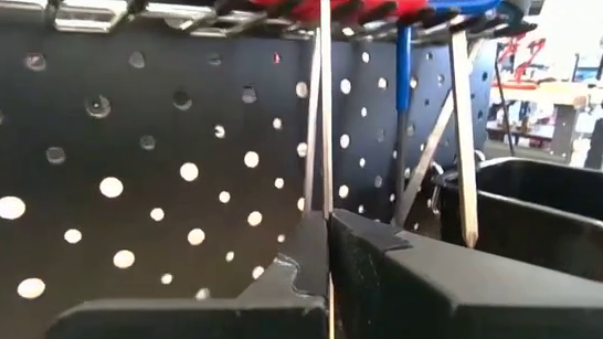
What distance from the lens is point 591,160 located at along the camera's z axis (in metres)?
2.085

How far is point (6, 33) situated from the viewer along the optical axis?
8.8 centimetres

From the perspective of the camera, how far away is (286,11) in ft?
0.328

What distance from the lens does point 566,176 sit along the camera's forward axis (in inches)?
8.97

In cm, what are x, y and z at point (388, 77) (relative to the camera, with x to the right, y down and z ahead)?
(4.4, -4.7, 18.2)

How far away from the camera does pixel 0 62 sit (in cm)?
8.8

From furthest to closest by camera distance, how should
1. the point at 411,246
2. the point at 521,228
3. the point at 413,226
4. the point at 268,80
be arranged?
the point at 413,226 → the point at 521,228 → the point at 268,80 → the point at 411,246

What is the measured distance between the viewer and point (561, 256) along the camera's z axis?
0.508 ft

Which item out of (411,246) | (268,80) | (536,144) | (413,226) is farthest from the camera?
(536,144)

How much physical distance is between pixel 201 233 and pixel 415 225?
14.1 cm

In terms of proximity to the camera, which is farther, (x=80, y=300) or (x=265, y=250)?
(x=265, y=250)

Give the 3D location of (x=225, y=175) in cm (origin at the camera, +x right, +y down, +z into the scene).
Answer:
(-2.9, 0.2, 13.6)

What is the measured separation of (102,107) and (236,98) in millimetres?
45

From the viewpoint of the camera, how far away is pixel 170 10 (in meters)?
0.100

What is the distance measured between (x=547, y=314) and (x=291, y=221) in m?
0.130

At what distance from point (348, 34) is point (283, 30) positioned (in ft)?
0.125

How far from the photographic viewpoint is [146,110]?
11.3cm

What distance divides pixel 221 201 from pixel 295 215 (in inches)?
1.53

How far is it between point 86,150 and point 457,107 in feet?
0.486

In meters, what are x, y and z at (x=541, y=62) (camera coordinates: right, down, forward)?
(1.150, -0.513, 1.705)

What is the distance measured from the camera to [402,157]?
194 mm

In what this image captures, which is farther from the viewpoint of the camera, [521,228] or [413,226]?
[413,226]

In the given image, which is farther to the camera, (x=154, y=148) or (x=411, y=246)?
(x=154, y=148)
